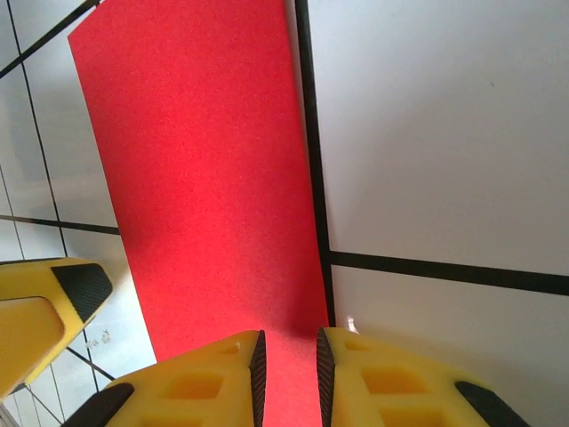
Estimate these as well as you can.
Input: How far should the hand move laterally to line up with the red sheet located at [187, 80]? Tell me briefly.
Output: Probably 33 mm left.
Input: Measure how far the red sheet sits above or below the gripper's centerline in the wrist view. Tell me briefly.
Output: A correction of 62 mm up.
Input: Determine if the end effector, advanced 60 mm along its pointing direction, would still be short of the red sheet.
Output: no
